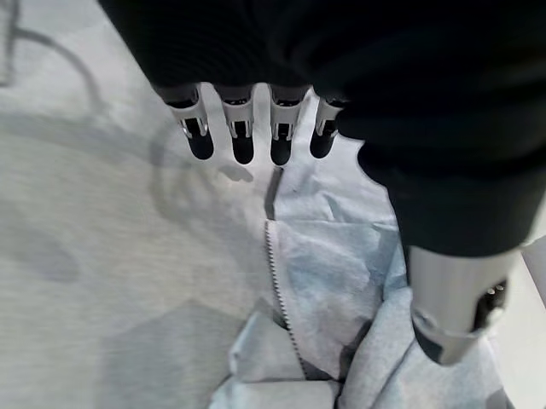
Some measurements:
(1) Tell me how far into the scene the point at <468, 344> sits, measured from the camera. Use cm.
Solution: 8.6 cm
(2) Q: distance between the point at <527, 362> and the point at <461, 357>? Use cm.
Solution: 44.0 cm
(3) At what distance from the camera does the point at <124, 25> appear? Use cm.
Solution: 6.2 cm
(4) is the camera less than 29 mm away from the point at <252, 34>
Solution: no
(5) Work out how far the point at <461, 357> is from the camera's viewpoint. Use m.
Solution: 0.091 m
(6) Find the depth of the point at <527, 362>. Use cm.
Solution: 37.7 cm
